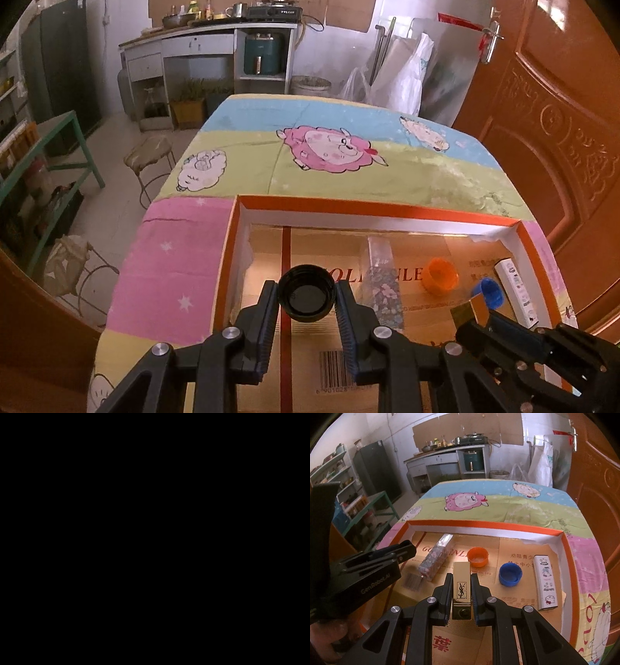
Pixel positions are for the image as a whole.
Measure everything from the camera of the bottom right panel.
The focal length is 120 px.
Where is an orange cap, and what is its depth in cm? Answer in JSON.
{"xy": [477, 556], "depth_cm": 17.6}
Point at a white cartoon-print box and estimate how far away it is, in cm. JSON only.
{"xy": [545, 584], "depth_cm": 11.8}
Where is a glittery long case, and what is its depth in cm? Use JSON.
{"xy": [436, 557], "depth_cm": 16.4}
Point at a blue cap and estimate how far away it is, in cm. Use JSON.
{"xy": [510, 574], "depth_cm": 14.4}
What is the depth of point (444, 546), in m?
0.177
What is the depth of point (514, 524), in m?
0.170
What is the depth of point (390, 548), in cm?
16.1
